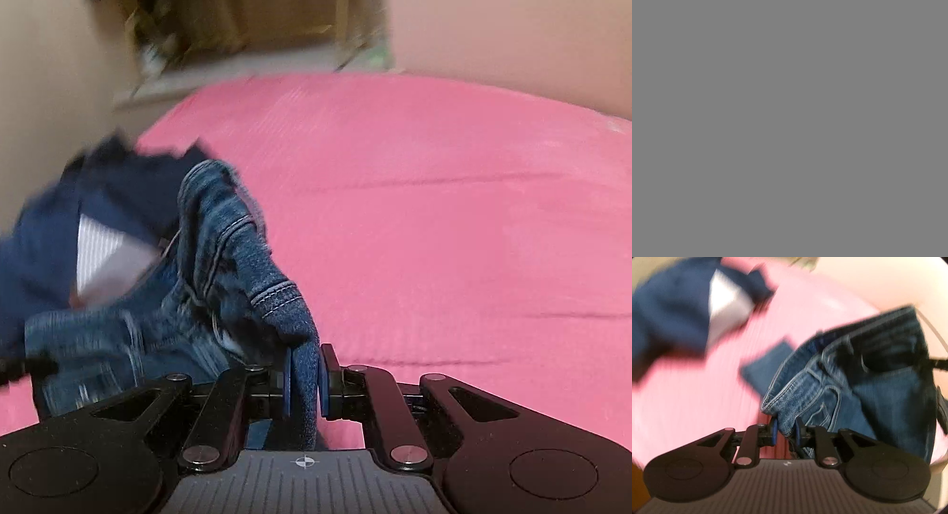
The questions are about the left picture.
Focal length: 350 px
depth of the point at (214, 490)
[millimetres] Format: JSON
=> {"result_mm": 47}
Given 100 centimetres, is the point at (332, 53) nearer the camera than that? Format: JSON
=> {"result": false}
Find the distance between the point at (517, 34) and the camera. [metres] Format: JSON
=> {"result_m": 0.832}
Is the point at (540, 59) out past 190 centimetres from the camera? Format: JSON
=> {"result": false}
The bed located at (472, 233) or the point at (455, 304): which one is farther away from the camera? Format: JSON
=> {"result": "bed located at (472, 233)"}
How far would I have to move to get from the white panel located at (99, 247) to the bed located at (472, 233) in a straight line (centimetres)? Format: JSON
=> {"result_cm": 56.9}
